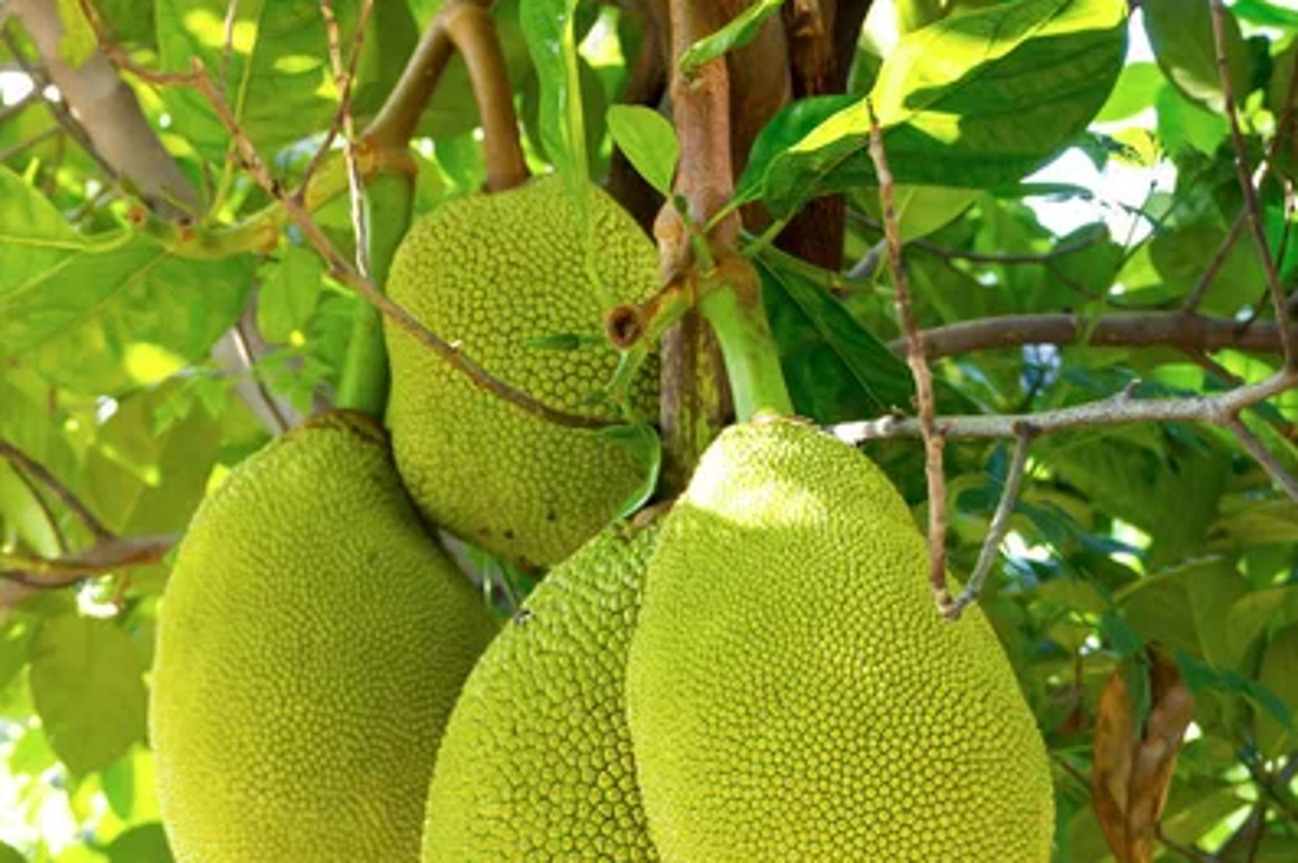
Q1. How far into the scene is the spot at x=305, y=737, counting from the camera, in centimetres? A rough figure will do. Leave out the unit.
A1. 186

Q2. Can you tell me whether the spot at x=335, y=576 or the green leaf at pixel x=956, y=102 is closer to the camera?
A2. green leaf at pixel x=956, y=102

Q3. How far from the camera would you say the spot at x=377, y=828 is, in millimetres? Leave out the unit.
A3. 1874

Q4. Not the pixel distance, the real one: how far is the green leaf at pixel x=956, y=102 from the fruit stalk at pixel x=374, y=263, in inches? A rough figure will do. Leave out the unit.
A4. 21

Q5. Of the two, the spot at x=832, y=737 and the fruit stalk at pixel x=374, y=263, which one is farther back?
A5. fruit stalk at pixel x=374, y=263

